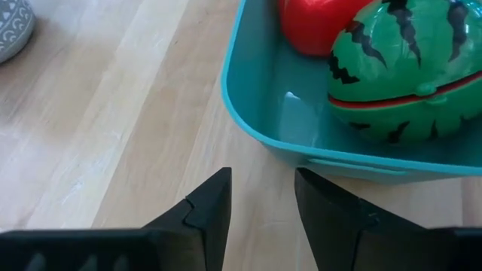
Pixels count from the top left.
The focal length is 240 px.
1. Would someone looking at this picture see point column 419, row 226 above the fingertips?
No.
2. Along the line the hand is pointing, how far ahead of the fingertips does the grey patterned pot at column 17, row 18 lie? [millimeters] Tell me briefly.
Around 131 mm forward.
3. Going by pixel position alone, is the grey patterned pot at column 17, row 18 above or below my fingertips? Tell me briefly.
The grey patterned pot at column 17, row 18 appears above the fingertips in the picture.
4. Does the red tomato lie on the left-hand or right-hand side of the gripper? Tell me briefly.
Right, that's it.
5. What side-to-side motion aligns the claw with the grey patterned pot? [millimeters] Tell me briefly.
203 mm left or so.
